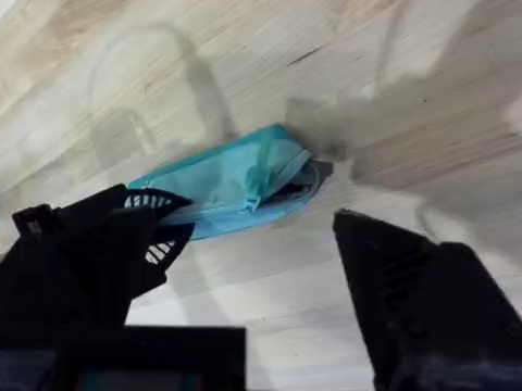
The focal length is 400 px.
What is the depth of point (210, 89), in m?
0.386
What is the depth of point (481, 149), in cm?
29.7
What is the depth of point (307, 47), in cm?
33.1
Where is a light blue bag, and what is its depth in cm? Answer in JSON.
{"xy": [248, 180], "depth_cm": 30.2}
